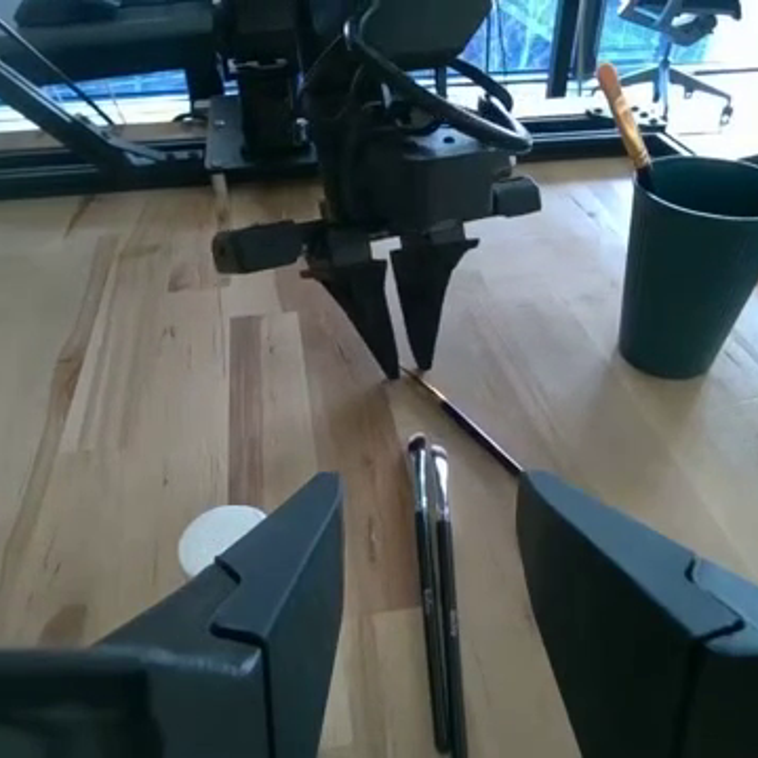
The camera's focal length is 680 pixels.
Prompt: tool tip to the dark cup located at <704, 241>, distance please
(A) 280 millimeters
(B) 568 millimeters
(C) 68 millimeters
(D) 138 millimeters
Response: (A)

